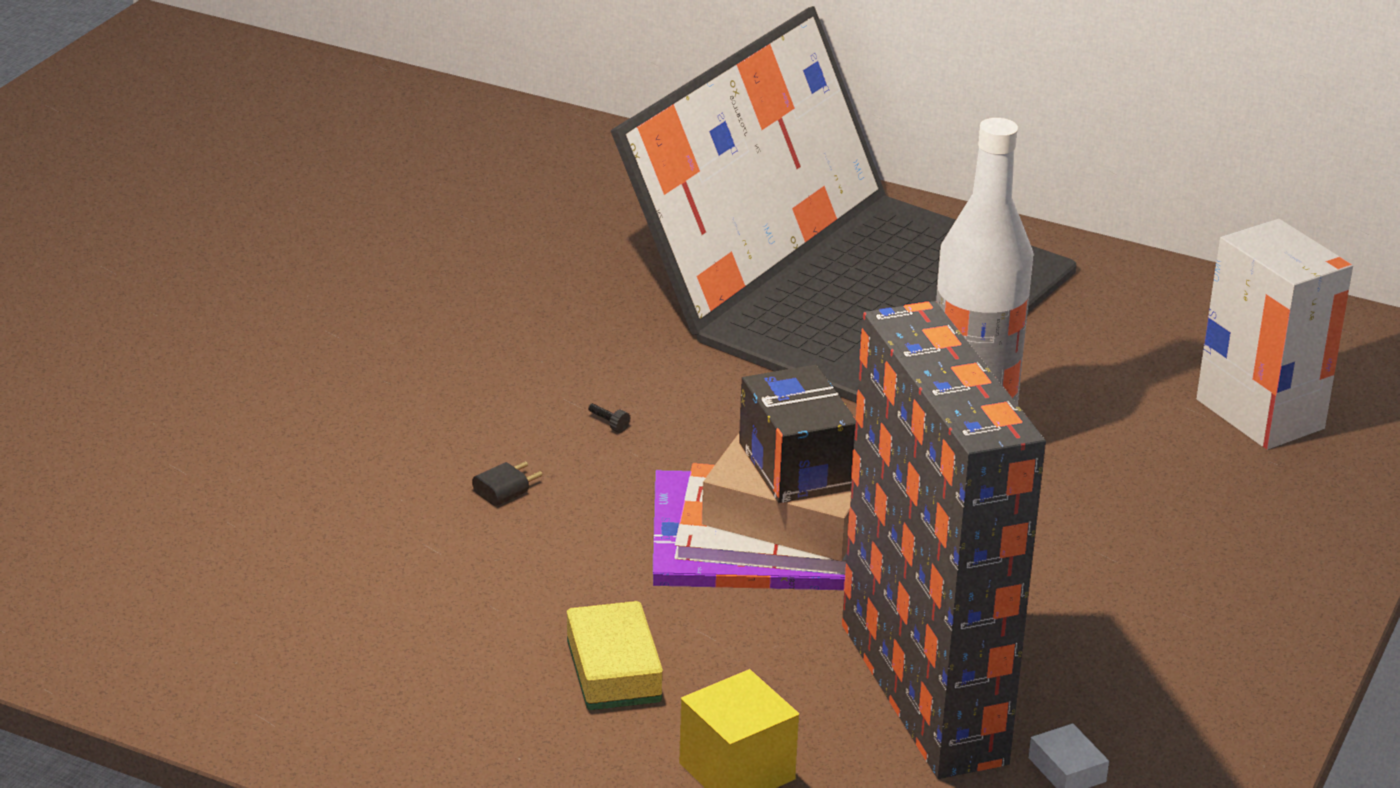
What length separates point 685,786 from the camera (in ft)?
6.670

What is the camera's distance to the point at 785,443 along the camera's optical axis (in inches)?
85.98

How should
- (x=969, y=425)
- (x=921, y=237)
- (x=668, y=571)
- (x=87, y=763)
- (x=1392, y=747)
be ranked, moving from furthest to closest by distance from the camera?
(x=87, y=763) → (x=1392, y=747) → (x=921, y=237) → (x=668, y=571) → (x=969, y=425)

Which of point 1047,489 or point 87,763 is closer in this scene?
point 1047,489

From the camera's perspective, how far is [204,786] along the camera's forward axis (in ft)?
6.682

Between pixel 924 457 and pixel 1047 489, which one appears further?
pixel 1047 489

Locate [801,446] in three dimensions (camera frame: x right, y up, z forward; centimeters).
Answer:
(7.9, -4.1, 219.1)

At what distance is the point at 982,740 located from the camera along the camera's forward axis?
2040 mm

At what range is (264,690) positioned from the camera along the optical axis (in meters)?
2.112

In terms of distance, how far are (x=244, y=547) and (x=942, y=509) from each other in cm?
61.8

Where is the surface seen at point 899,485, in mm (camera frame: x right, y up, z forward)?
(143, -66, 2028)

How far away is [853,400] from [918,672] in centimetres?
46.2

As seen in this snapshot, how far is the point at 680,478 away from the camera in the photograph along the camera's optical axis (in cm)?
234.1

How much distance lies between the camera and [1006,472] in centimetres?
191.3

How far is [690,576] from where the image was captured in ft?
7.318

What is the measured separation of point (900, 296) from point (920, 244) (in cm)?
10.1

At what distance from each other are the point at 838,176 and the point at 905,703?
2.511 ft
